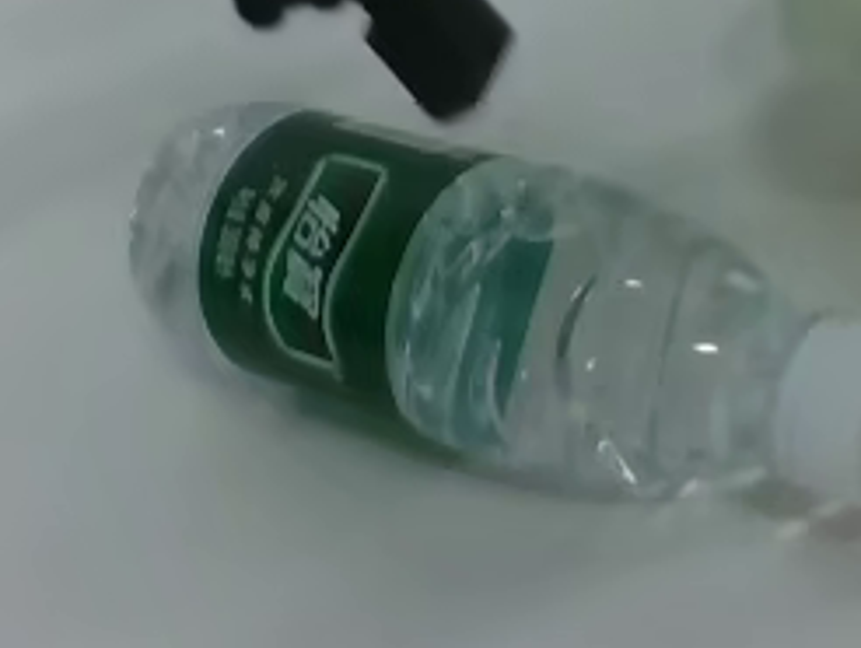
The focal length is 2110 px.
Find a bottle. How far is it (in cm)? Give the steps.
Position in the image: (558, 334)
Endpoints: (484, 470), (580, 181)
Size in the image = sqrt((580 - 484)^2 + (470 - 181)^2) = 305 px
Actual size ≈ 5.9 cm
Distance from the camera = focal length * actual size / size in the image = 2110 * 5.9 / 305 = 40.8 cm
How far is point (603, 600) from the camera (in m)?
0.393
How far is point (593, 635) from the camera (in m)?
0.385
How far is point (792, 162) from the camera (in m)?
0.516
